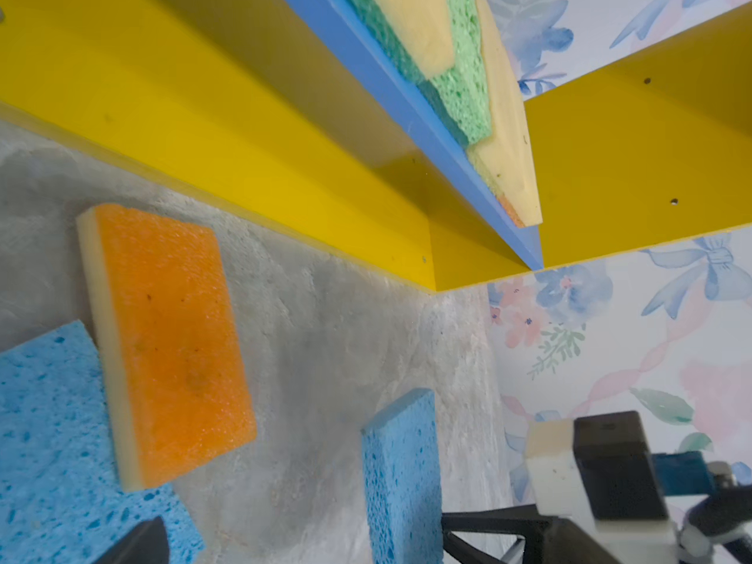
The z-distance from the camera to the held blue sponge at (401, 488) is 20.7 centimeters.
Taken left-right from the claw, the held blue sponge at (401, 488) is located 2.6 centimeters right.
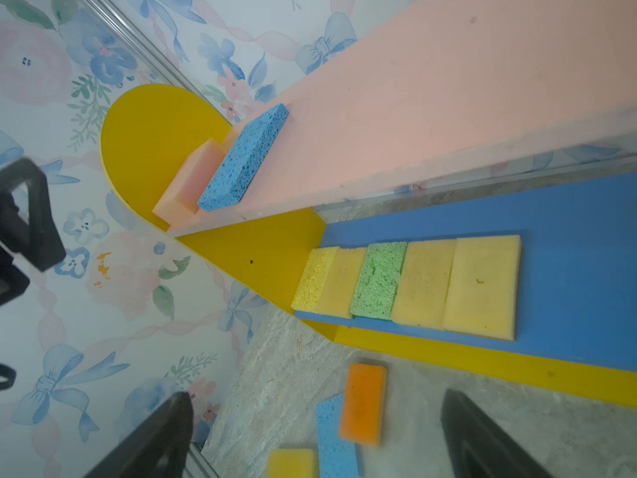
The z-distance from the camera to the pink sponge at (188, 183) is 35.4 centimeters.
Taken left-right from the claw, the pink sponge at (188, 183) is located 15.1 centimeters left.
